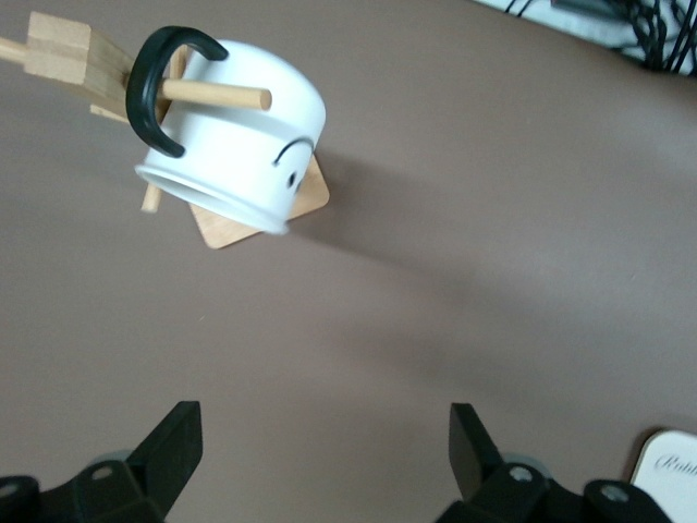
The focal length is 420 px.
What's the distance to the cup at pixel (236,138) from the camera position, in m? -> 0.217 m
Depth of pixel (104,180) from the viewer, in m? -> 0.511 m
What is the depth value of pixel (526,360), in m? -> 0.538 m
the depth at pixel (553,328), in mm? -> 534 mm
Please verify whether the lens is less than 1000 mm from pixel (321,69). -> Yes
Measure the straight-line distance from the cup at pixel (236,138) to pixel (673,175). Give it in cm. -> 54.8 cm
